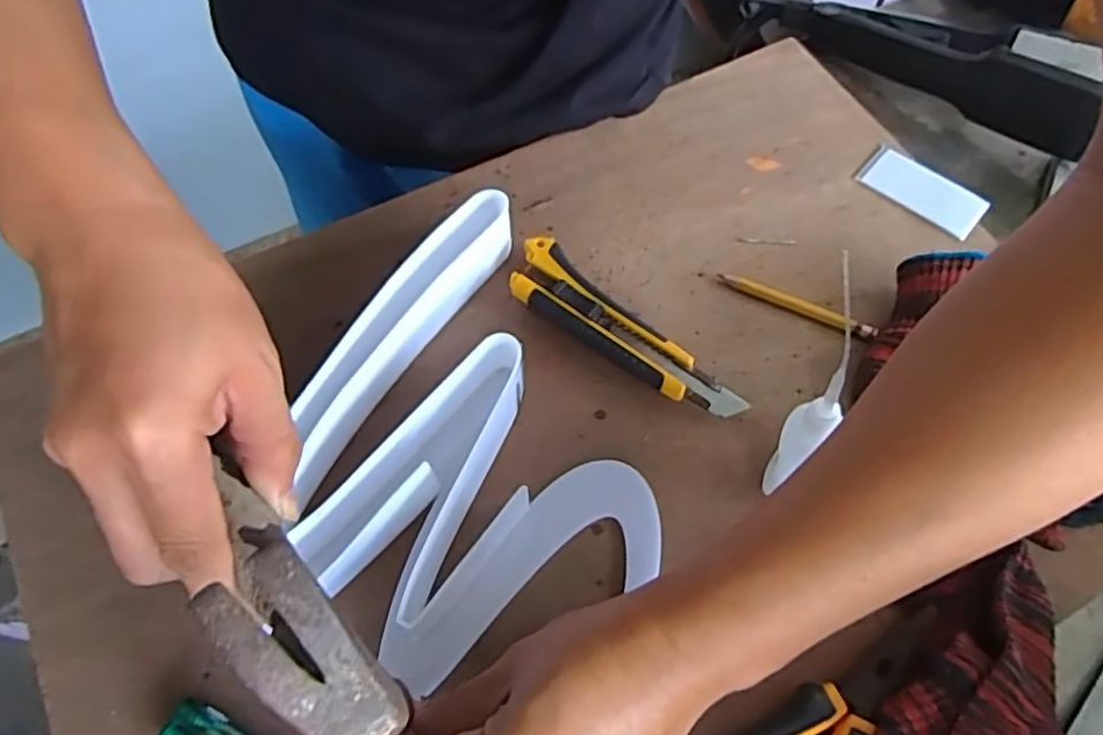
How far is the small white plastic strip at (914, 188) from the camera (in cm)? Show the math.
Opposite edges: (867, 160), (979, 224)
Physical size ~ 8.7 cm
Apparent size = sqrt((979 - 867)**2 + (224 - 160)**2) = 129 px
Focal length ~ 710 px
Depth = focal length * physical size / apparent size = 710 * 8.7 / 129 = 47.9 cm
